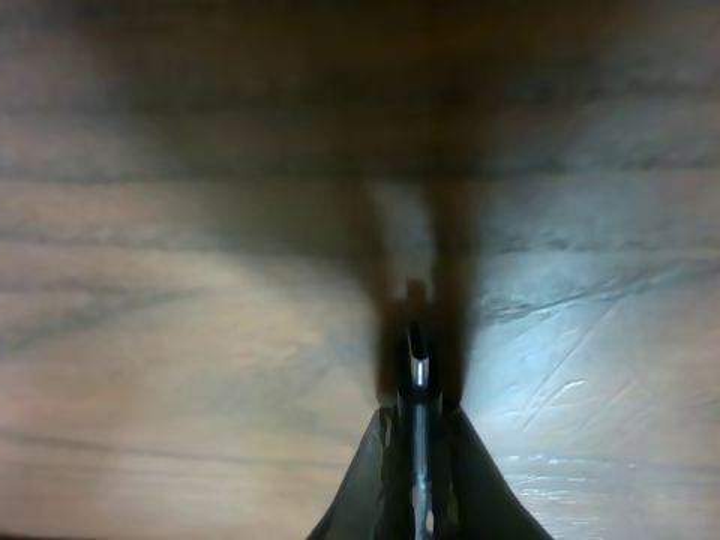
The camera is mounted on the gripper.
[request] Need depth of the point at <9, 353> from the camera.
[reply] 96 millimeters or so.
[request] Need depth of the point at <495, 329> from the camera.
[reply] 72 millimeters or so.
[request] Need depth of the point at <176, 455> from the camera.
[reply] 131 millimeters or so.
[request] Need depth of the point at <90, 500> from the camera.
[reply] 176 millimeters or so.
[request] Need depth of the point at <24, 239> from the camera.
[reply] 69 millimeters or so.
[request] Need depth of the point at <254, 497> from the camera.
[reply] 152 millimeters or so.
